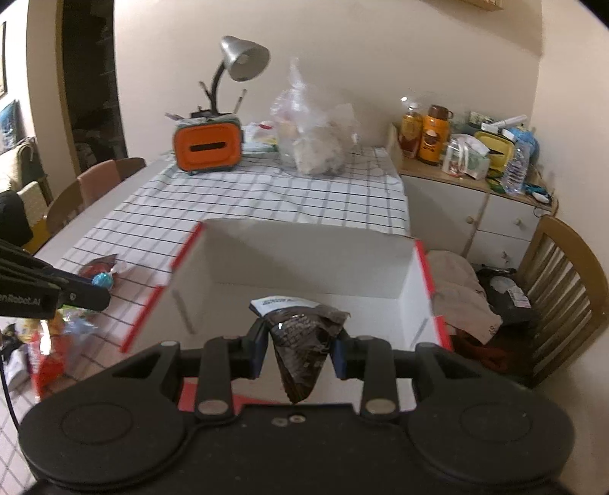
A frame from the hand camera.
(1) Estimate how far from the lens point 340,400 is. Use centimetres.
Solution: 27.0 cm
(2) Does the gap between the lens and point 197,116 exceed 37 cm? Answer yes or no.
Solution: yes
(3) I want to know how far point 280,57 is from the camera. Use centimetres.
Solution: 89.5 cm
(4) How far do you reckon point 197,116 is from point 479,231, in centimetres?
Solution: 93.6 cm
(5) Camera-to-point 479,231 range, in centimetres?
Solution: 79.6 cm
(6) Point 341,92 is it farther from camera than point 336,162? Answer yes or no.
Solution: yes
(7) What's the z-distance of point 222,66 from the camera, in centimetres?
Solution: 79.0 cm
